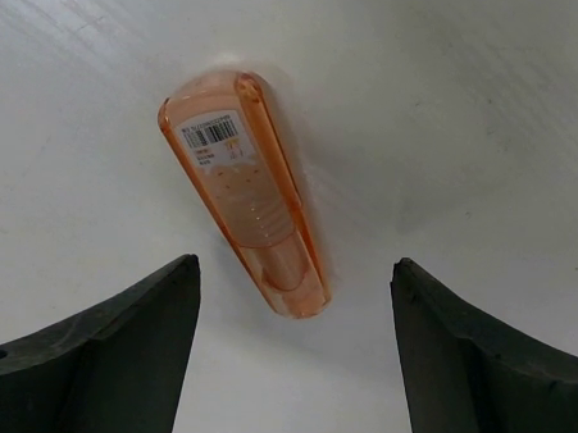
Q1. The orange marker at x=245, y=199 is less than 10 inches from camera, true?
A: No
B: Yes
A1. B

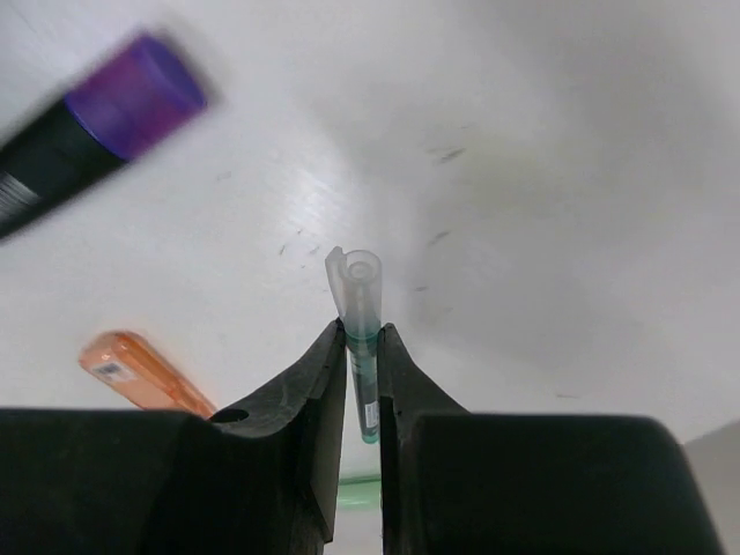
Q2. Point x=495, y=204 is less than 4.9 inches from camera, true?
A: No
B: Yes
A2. A

